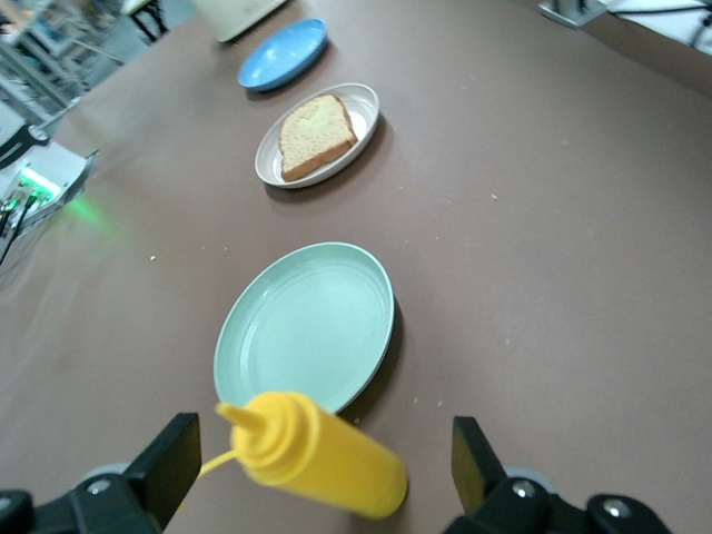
depth at the yellow squeeze bottle at 295,447 - 204 mm
depth at the mint-green plate at 307,330 - 429 mm
planar TCP move to the yellow squeeze bottle at 295,447 - 19 mm left, 30 mm down
